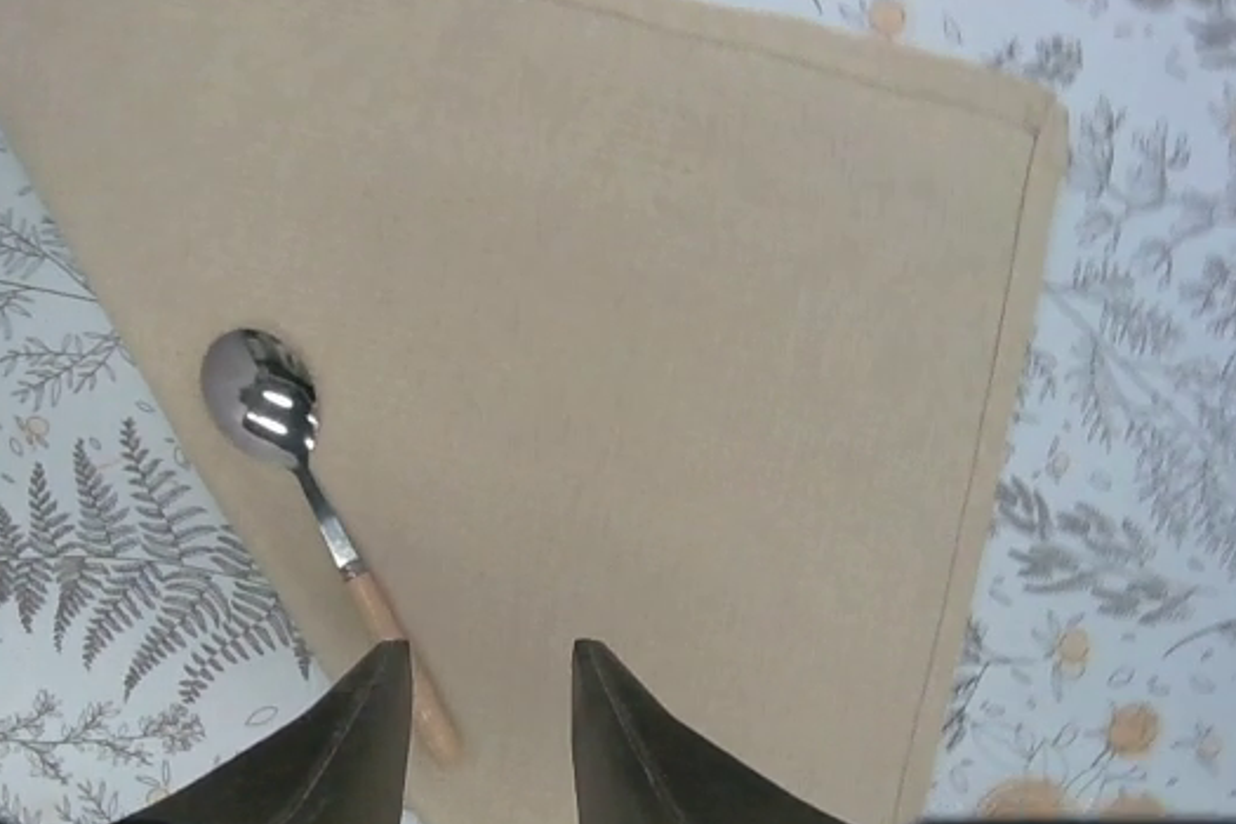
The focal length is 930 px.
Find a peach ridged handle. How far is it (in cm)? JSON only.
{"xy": [436, 733], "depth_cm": 33.4}
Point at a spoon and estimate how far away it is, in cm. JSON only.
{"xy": [257, 387], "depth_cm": 30.9}
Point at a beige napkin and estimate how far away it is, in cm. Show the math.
Pixel: (650, 286)
Opposite edges: (239, 523), (952, 64)
Span in pixels = √((952 - 239)² + (523 - 64)²) = 848 px
Actual span ≈ 30.8 cm
Depth = focal length × actual span / span in pixels = 930 × 30.8 / 848 = 33.8 cm
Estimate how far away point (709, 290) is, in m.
0.334
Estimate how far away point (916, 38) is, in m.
0.334
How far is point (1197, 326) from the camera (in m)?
0.337
